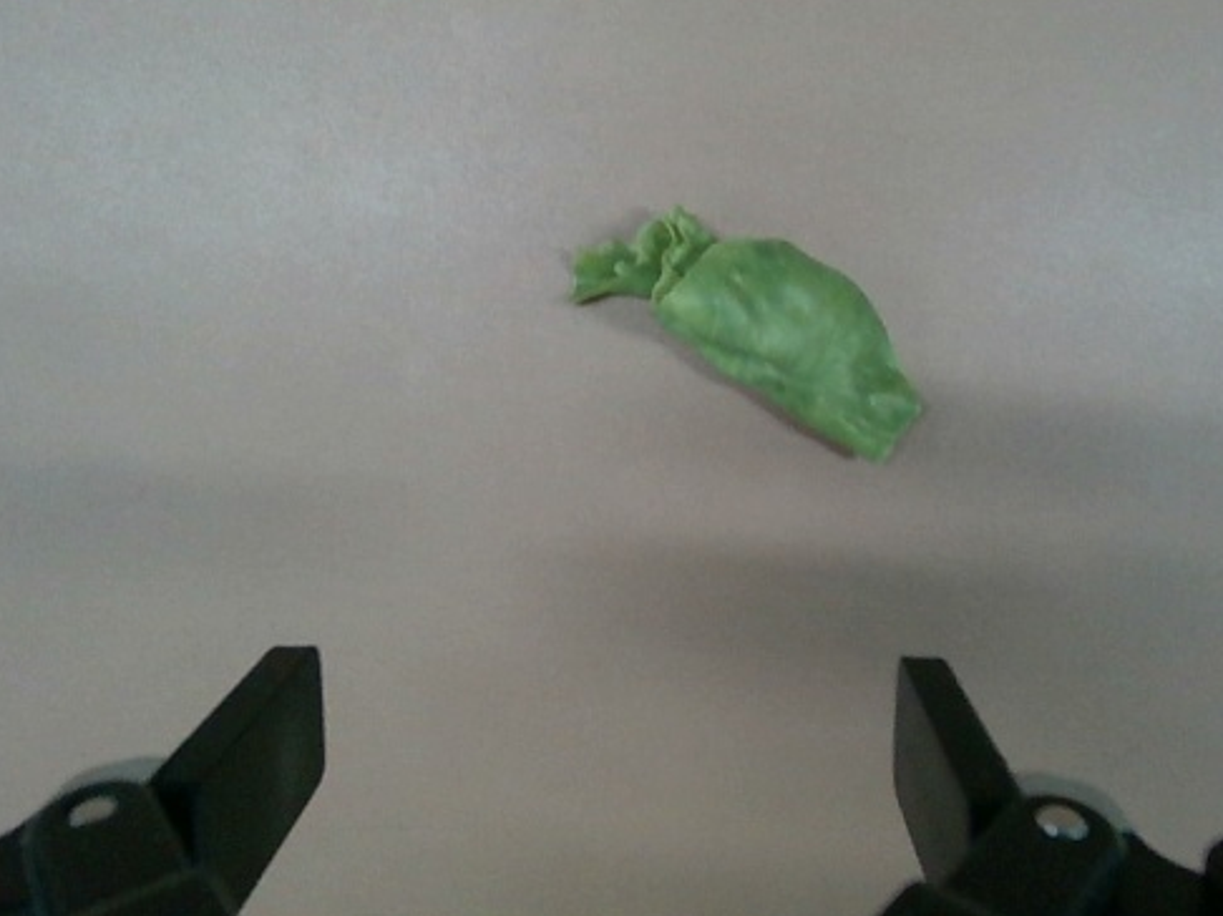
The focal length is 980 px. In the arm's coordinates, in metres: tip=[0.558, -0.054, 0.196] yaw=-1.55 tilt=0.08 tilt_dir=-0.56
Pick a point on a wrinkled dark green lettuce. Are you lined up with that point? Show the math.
Wrinkled dark green lettuce: at (778, 323)
Going straight down, the gripper lands at: (624, 487)
Error right in the picture ≈ 0.056 m
Error up in the picture ≈ 0.062 m
Picture right, in the arm's axes = (cos(yaw), sin(yaw)) = (cos(-1.55), sin(-1.55)) = (0.021, -1.000)
Picture up, in the arm's axes = (-sin(yaw), cos(yaw)) = (1.000, 0.021)
Move = error right × picture right + error up × picture up = 0.056 × (0.021, -1.000) + 0.062 × (1.000, 0.021) = (0.063, -0.055) m
Target = tip + move = (0.558, -0.054) + (0.063, -0.055) = (0.621, -0.109) m
Distance to move = √(0.063² + (-0.055)²) = 0.084 m
Lined up (within 0.02 m)? 0.084 ≥ 0.02, so no
